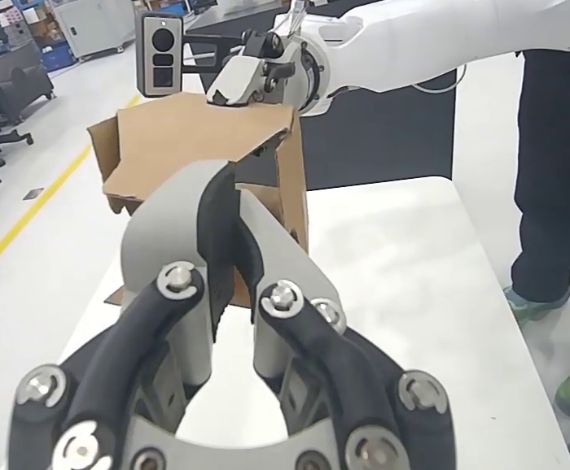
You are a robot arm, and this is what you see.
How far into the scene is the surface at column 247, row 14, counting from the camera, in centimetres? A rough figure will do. I'd say 103 cm.
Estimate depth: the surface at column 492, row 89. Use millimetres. 2252 mm from the camera.
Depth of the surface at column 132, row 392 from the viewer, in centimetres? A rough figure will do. 7 cm or so.
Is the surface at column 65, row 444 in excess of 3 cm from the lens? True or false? true
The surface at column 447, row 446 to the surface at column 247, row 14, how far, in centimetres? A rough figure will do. Roughly 117 cm in a straight line.
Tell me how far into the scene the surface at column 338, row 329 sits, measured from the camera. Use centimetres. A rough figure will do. Its depth is about 9 cm.
